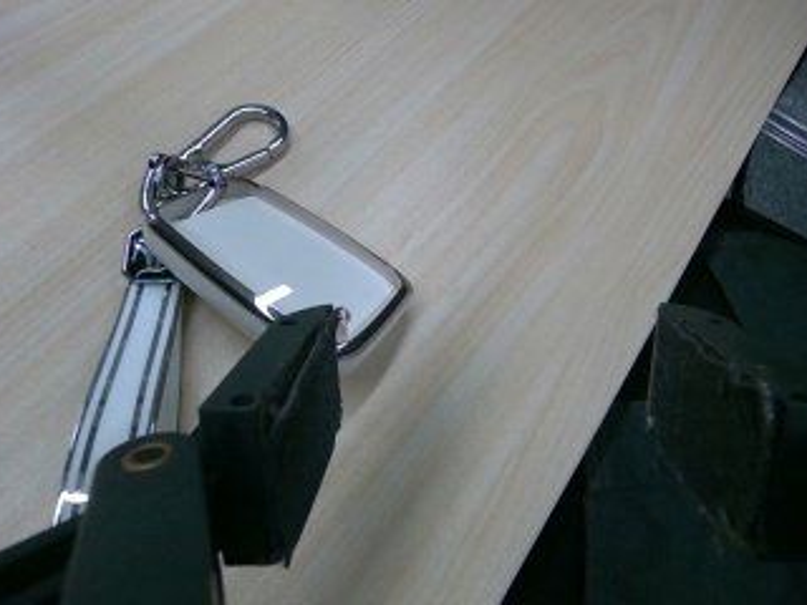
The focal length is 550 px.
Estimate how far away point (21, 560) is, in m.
0.057
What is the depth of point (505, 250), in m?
0.183
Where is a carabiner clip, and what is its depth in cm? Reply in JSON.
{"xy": [170, 170], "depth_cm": 16.2}
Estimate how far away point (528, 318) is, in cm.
17.4
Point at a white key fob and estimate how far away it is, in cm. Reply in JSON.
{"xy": [263, 258], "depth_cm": 14.7}
